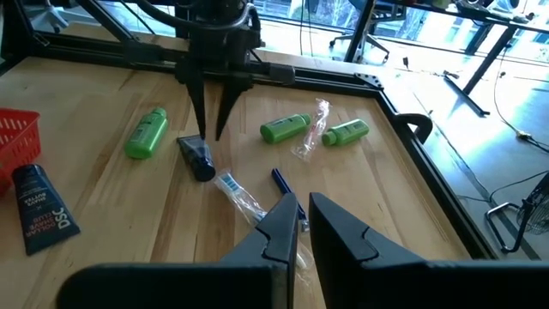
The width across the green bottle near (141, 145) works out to 3.9 cm.
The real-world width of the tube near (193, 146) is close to 3.4 cm.
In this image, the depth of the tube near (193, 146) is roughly 40.3 cm.
